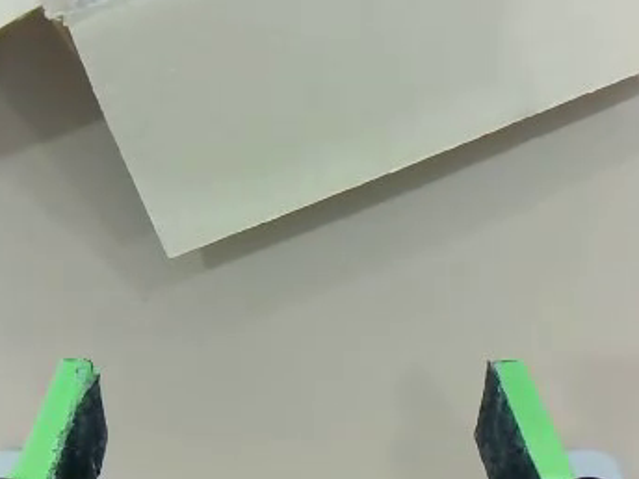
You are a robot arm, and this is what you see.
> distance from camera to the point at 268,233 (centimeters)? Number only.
37.3
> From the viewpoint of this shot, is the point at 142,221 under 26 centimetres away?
No.
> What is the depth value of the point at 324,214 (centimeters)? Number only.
37.6
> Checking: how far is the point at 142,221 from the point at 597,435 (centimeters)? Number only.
29.9
